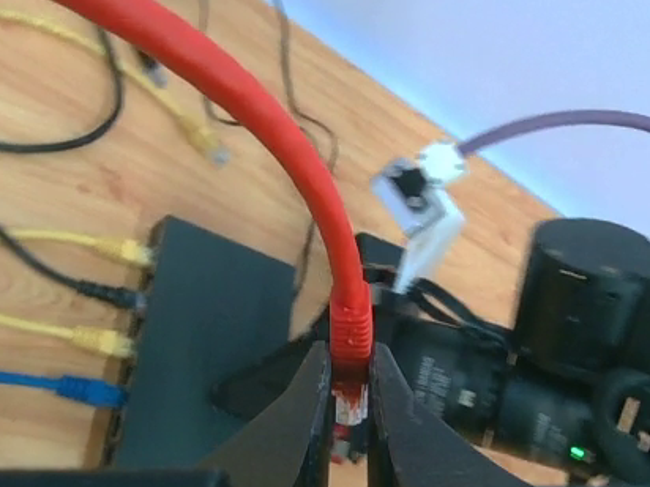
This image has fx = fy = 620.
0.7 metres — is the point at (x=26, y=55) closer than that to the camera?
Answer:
Yes.
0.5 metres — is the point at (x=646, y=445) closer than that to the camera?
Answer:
Yes.
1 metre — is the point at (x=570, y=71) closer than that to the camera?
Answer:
Yes.
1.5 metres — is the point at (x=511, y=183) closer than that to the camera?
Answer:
Yes.
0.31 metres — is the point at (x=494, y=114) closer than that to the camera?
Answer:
No.
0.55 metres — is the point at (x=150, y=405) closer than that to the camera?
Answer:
Yes.
